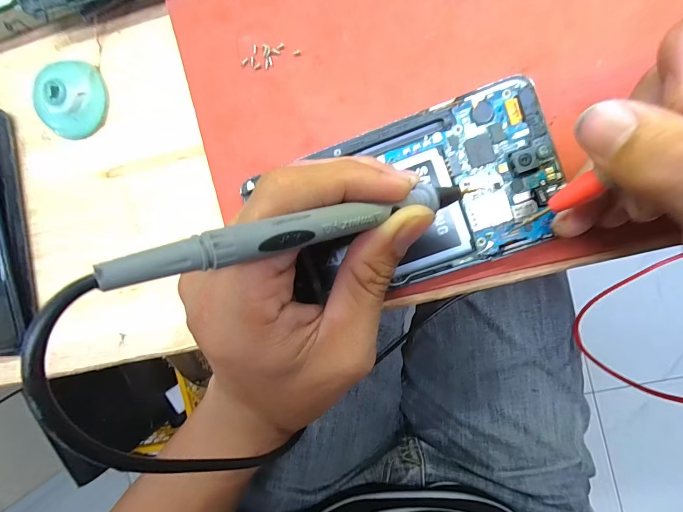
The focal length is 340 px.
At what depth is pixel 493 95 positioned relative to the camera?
0.512 ft

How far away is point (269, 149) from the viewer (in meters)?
0.173

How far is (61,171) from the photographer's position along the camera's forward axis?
7.69 inches

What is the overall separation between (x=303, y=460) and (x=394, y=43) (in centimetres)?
31.5

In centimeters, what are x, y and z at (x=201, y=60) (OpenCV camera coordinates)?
(-7.4, -10.4, 17.9)

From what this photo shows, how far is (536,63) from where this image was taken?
0.158m

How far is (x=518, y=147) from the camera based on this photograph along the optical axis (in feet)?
0.513

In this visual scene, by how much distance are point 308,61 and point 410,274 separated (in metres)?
0.120

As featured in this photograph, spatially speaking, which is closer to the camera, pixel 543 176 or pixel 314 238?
pixel 314 238

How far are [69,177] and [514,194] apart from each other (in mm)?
241

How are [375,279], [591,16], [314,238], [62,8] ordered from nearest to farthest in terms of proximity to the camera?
[314,238], [375,279], [591,16], [62,8]

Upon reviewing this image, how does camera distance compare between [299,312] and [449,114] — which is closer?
[299,312]

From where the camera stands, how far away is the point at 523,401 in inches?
11.87

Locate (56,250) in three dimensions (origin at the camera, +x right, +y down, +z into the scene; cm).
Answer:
(-17.3, -0.3, 20.5)

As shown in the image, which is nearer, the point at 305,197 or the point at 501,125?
the point at 305,197

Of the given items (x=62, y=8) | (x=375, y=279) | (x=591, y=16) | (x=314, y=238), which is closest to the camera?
(x=314, y=238)

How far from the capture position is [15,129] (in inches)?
7.98

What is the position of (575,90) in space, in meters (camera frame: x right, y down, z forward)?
(0.109, -0.077, 0.157)

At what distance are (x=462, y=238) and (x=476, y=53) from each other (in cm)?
8.9

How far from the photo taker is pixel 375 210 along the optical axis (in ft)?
0.367

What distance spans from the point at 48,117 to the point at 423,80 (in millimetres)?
209

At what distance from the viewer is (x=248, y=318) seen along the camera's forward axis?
0.321ft

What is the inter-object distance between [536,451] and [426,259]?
0.265 metres
